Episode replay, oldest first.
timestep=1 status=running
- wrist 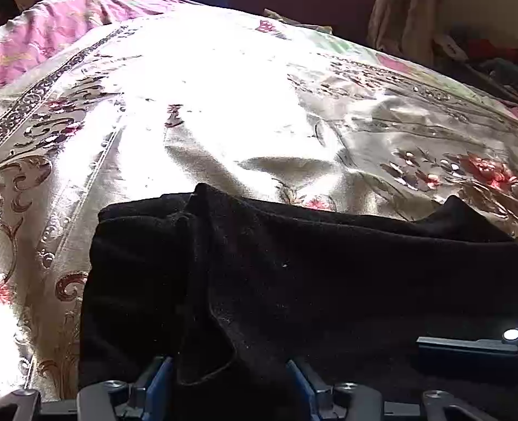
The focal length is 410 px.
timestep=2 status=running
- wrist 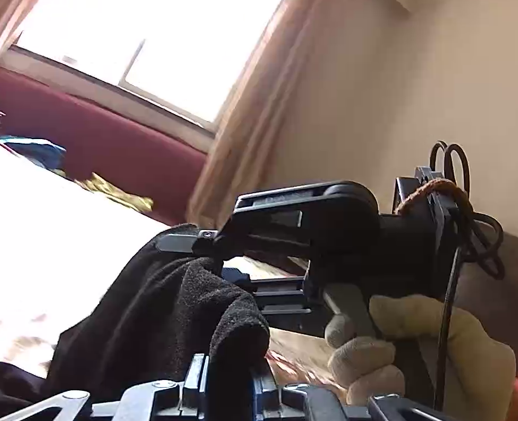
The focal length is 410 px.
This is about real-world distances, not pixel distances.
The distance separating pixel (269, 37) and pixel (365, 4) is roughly 84.9 cm.
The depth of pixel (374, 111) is 254.9 cm.
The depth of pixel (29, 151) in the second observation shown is 159.9 cm.
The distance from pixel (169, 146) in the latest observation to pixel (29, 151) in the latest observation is 80.4 cm.
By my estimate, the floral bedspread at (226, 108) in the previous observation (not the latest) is 45.5 cm from the camera.
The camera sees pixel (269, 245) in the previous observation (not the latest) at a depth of 20.1 cm.
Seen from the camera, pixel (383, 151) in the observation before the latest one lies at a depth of 48.6 cm.
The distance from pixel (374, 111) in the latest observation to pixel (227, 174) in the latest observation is 105.4 cm.
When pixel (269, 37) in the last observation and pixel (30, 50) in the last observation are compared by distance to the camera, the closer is pixel (30, 50) in the last observation.
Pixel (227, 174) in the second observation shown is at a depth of 230.9 cm.
